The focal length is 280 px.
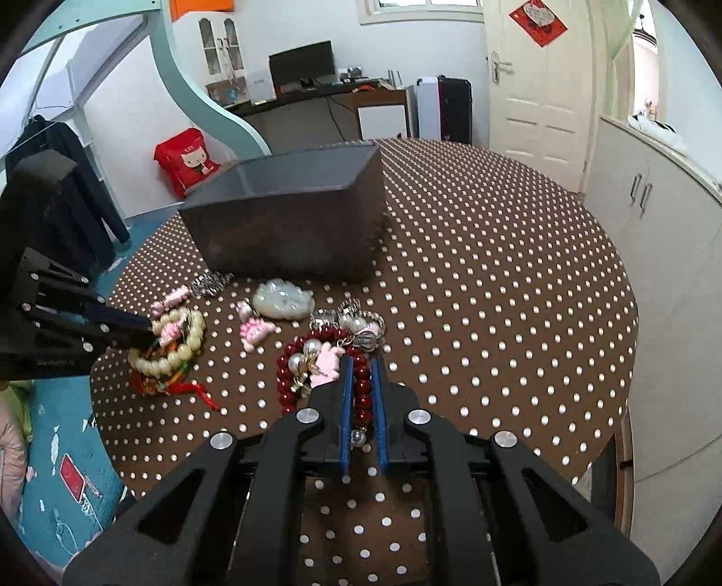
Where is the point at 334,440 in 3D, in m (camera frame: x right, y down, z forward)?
(-0.007, 0.040, 0.068)

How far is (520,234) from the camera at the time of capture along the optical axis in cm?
20.3

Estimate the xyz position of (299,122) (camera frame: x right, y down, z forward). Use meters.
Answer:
(-0.519, -1.457, 2.006)

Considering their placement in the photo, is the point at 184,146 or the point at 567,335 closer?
the point at 567,335

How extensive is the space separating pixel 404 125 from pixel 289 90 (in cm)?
113.3

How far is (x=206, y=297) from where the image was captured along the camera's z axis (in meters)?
0.201

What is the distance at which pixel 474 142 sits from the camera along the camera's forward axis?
1.791 metres

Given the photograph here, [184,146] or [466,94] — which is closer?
[466,94]

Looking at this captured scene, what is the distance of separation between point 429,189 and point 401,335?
0.191m

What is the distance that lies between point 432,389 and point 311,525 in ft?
0.281

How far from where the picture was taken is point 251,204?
157 millimetres

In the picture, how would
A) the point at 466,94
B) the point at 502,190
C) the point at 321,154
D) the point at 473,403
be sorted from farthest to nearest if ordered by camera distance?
1. the point at 466,94
2. the point at 502,190
3. the point at 321,154
4. the point at 473,403

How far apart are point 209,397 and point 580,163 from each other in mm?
2493

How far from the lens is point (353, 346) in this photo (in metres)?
0.144

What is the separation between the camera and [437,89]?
123.6cm

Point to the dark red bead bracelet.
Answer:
(289,361)

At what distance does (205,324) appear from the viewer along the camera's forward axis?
0.585 feet

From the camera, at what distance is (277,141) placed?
2169mm
